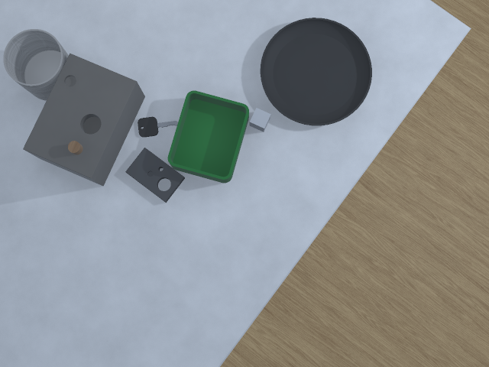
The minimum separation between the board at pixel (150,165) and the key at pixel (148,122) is 1.7 centimetres.
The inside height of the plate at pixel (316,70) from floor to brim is 1.4 centimetres.
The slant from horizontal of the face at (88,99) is 0°.
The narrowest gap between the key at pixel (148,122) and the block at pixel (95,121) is 0.6 centimetres.
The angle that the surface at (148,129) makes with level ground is 0°.
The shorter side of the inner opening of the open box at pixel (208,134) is 8.2 centimetres.
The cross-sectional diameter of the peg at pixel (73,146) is 1.6 centimetres.
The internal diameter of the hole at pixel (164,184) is 1.9 centimetres.
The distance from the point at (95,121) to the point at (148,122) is 8.2 centimetres.
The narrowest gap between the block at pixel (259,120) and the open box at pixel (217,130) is 0.3 centimetres.
